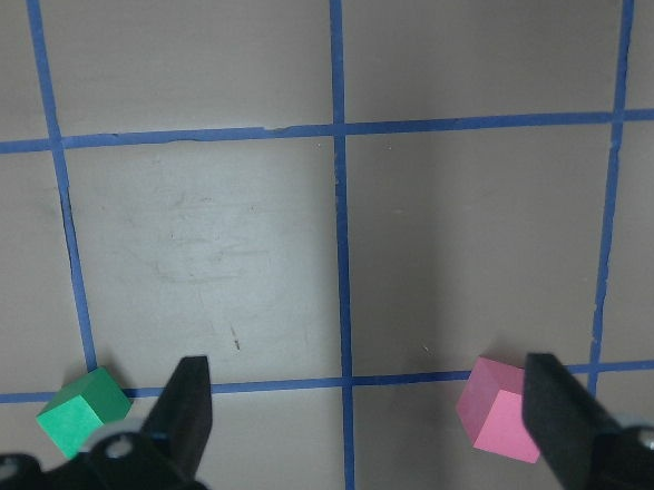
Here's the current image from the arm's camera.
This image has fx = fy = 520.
Query: Please tell me the depth of the pink cube at pixel [498, 421] as seen from the camera. Use inches.
Result: About 17.7 in from the camera.
Query: Is point [617, 47] nearer than 6.8 in to the camera or not?
Result: No.
Query: What's the 3D distance point [466, 307] to point [440, 234]? Use inches.
Result: Estimated: 3.0 in.
Query: Give the depth of point [585, 376] relative to the camera. Use inches.
Result: The depth is 19.9 in.
Query: Would you say the green cube at pixel [78, 412] sits under 28 in away from the camera?
Result: Yes.
Query: How far is point [74, 207] from where the picture was taken? Use inches.
Result: 17.8 in from the camera.
Query: Does point [508, 256] sit beyond the 12 in mark from the camera?
Result: Yes.
Query: What depth does the camera see point [466, 307] at? Use inches.
Result: Around 19.0 in.
